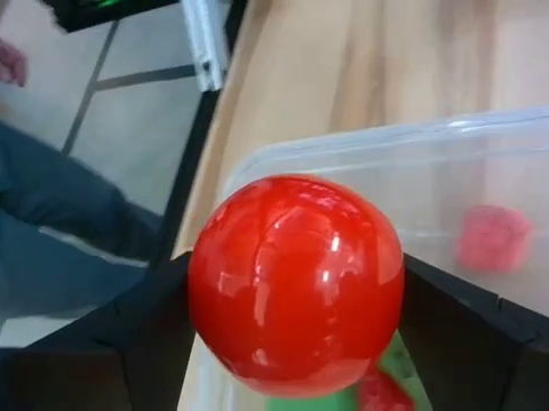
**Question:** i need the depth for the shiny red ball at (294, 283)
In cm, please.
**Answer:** 7.7

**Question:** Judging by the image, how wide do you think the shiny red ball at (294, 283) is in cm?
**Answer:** 5.1

